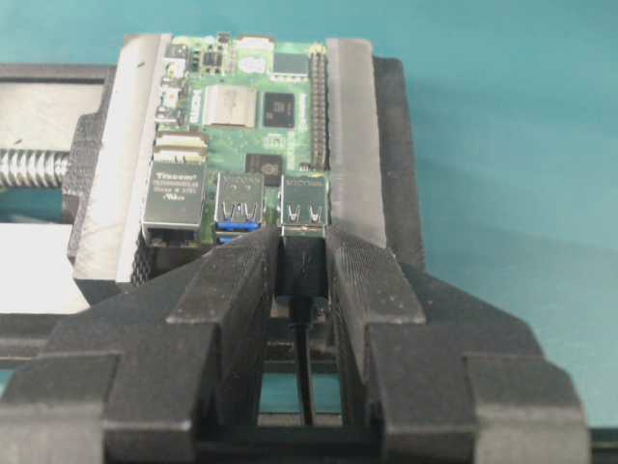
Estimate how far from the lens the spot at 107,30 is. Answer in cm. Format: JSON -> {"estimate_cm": 31}
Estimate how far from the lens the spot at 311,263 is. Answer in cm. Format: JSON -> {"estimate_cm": 17}
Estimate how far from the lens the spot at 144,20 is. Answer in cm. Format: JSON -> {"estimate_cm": 32}
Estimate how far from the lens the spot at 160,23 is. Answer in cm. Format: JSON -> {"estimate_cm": 32}
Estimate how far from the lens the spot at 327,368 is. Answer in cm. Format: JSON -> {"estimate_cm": 22}
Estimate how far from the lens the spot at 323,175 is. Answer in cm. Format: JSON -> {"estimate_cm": 20}
